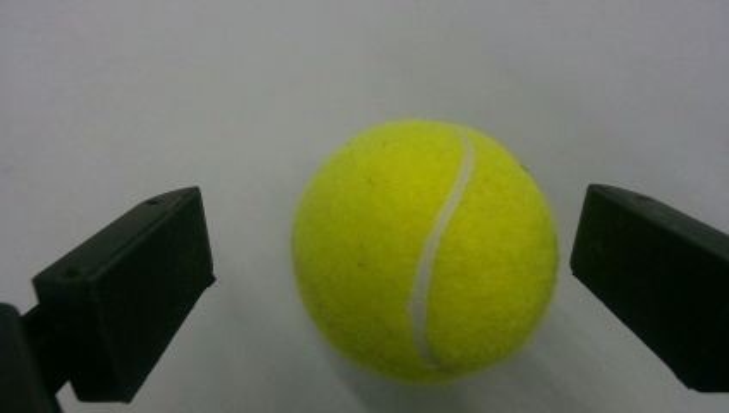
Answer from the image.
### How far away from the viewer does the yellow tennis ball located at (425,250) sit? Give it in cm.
6.9 centimeters

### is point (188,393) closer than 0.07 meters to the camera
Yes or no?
no

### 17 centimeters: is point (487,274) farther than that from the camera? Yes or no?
no

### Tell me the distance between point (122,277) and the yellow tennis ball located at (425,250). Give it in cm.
5.2 centimeters

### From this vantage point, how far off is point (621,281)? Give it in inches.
3.0 inches

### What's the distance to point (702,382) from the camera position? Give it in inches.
2.4 inches

